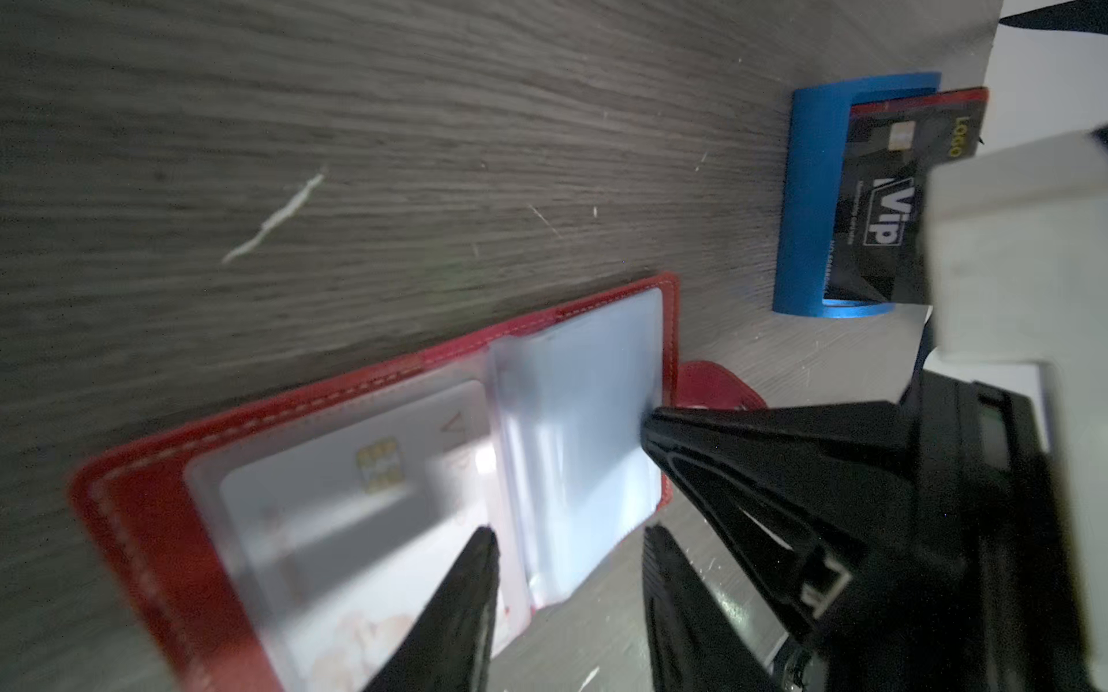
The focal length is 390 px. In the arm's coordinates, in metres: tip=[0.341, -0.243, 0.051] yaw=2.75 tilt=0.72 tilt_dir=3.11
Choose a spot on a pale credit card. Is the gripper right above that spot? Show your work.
Pale credit card: at (336, 509)
Where the gripper would land: (501, 500)
Error right in the image ≈ -0.042 m
Error up in the image ≈ 0.015 m (as if seen from straight overhead; perspective puts the point's pixel below the landing spot)
Image right, in the arm's axes = (cos(yaw), sin(yaw)) = (cos(2.75), sin(2.75)) = (-0.924, 0.382)
Image up, in the arm's axes = (-sin(yaw), cos(yaw)) = (-0.382, -0.924)
Move = error right × image right + error up × image up = -0.042 × (-0.924, 0.382) + 0.015 × (-0.382, -0.924) = (0.033, -0.030) m
New position = tip + move = (0.341, -0.243) + (0.033, -0.030) = (0.374, -0.273) m
Length of the move = √(0.033² + (-0.030)²) = 0.045 m
Lined up (within 0.02 m)? 0.045 ≥ 0.02, so no
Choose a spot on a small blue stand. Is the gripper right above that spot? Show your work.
Small blue stand: at (803, 198)
Where the gripper would land: (501, 500)
Error right in the image ≈ 0.175 m
Error up in the image ≈ 0.090 m
Image right, in the arm's axes = (cos(yaw), sin(yaw)) = (cos(2.75), sin(2.75)) = (-0.924, 0.382)
Image up, in the arm's axes = (-sin(yaw), cos(yaw)) = (-0.382, -0.924)
Move = error right × image right + error up × image up = 0.175 × (-0.924, 0.382) + 0.090 × (-0.382, -0.924) = (-0.196, -0.016) m
New position = tip + move = (0.341, -0.243) + (-0.196, -0.016) = (0.145, -0.259) m
Length of the move = √((-0.196)² + (-0.016)²) = 0.197 m
Lined up (within 0.02 m)? 0.197 ≥ 0.02, so no
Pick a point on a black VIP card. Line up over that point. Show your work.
Black VIP card: at (881, 198)
Where the gripper would land: (501, 500)
Error right in the image ≈ 0.194 m
Error up in the image ≈ 0.089 m
Image right, in the arm's axes = (cos(yaw), sin(yaw)) = (cos(2.75), sin(2.75)) = (-0.924, 0.382)
Image up, in the arm's axes = (-sin(yaw), cos(yaw)) = (-0.382, -0.924)
Move = error right × image right + error up × image up = 0.194 × (-0.924, 0.382) + 0.089 × (-0.382, -0.924) = (-0.213, -0.008) m
New position = tip + move = (0.341, -0.243) + (-0.213, -0.008) = (0.128, -0.251) m
Length of the move = √((-0.213)² + (-0.008)²) = 0.213 m
Lined up already (within 0.02 m)? 0.213 ≥ 0.02, so no
